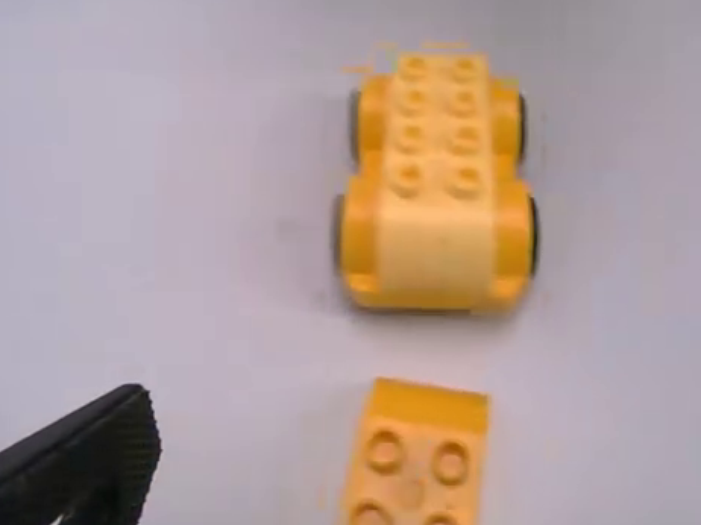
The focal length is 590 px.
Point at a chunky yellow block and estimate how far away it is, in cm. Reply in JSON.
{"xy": [419, 445], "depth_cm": 13.8}
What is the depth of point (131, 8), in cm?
28.6
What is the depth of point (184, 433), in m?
0.163
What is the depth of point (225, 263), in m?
0.197
